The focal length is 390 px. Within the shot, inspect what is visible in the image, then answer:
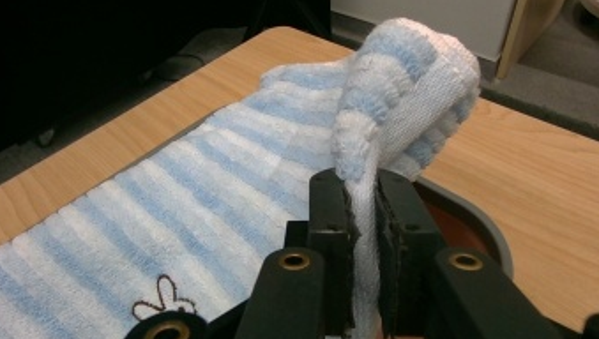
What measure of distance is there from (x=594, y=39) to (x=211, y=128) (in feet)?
5.601

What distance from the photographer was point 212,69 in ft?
1.484

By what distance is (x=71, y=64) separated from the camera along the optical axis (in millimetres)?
1182

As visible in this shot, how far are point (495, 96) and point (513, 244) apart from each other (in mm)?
1132

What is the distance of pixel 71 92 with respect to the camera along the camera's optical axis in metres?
1.231

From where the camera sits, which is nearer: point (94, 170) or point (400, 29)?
point (400, 29)

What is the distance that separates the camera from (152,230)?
16.0 cm

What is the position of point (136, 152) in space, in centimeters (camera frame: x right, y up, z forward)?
(-15.1, 1.6, 36.8)

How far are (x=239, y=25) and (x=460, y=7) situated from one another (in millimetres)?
796

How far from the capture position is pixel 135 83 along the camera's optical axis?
1467 millimetres

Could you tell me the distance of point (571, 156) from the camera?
0.299 meters

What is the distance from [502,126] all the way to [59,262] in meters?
0.336

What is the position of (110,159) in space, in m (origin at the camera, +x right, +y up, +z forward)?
(-0.174, 0.009, 0.366)

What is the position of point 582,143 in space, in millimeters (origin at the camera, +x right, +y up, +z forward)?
(238, 22, 307)

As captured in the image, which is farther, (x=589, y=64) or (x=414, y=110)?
(x=589, y=64)

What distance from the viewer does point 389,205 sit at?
0.284 ft

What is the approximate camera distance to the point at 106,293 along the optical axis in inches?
5.48

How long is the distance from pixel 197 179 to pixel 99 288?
5.7cm

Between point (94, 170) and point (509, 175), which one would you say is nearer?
point (509, 175)

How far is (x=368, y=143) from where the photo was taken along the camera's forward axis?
0.367ft

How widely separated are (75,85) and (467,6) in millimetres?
1253

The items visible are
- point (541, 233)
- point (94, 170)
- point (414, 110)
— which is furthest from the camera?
point (94, 170)

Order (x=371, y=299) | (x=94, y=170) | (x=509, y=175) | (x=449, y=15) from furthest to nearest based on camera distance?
(x=449, y=15) > (x=94, y=170) > (x=509, y=175) > (x=371, y=299)
